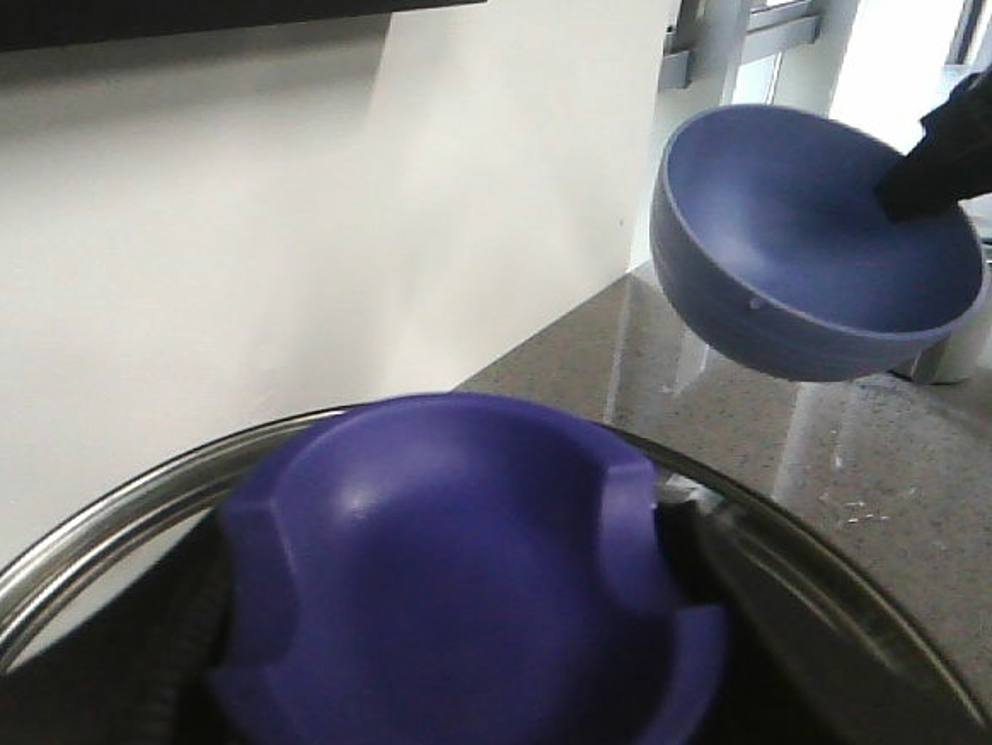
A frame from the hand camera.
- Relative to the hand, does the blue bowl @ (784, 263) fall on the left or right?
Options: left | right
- right
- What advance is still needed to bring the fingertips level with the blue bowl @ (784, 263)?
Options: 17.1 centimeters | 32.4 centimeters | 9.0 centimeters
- 32.4 centimeters
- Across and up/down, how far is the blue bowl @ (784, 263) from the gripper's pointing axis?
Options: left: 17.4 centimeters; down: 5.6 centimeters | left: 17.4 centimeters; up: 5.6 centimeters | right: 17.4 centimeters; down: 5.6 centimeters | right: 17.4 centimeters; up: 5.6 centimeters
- right: 17.4 centimeters; down: 5.6 centimeters
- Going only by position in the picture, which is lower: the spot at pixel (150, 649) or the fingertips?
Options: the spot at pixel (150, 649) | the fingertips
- the spot at pixel (150, 649)
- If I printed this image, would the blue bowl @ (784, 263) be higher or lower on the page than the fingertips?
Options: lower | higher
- higher
